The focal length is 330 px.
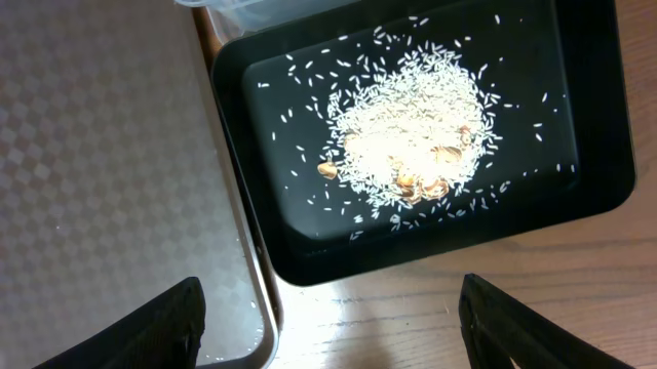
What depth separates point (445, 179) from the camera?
0.905 ft

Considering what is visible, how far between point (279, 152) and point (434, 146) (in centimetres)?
12.7

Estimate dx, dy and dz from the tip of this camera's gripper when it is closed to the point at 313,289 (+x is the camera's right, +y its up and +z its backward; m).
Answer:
(-0.010, -0.062, -0.207)

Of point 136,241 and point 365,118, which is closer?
point 365,118

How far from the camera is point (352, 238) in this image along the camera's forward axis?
0.289 m

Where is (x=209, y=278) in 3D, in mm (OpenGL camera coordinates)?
(-104, -86, -298)

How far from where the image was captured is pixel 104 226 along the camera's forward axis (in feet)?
0.958

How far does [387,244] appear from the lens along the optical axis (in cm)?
28.4

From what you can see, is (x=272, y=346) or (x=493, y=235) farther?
(x=272, y=346)

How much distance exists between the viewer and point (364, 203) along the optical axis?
0.283m

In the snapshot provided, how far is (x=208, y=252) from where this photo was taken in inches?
11.57

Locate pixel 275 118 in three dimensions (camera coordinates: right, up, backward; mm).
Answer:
(-41, 53, -272)

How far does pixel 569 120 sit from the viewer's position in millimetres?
267

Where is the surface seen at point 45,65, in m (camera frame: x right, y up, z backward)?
(-0.228, 0.096, -0.269)

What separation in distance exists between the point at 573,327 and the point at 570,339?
320 mm

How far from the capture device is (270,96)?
0.270 m

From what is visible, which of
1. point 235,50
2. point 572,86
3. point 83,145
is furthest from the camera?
point 83,145

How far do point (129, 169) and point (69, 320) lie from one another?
0.161 m

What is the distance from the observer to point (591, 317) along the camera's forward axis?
0.984 feet

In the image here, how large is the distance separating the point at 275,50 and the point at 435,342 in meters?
0.293

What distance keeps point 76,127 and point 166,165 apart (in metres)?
0.082

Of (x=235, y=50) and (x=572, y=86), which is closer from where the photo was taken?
(x=235, y=50)

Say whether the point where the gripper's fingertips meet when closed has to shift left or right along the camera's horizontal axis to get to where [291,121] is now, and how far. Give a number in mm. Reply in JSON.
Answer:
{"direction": "left", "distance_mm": 28}

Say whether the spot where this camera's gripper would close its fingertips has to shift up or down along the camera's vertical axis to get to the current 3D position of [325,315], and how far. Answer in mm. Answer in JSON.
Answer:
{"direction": "down", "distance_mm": 87}

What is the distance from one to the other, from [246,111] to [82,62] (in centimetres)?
13.9

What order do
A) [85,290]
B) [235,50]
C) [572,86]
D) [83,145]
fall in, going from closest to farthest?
1. [235,50]
2. [572,86]
3. [83,145]
4. [85,290]

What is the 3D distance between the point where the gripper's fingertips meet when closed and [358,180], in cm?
19.0
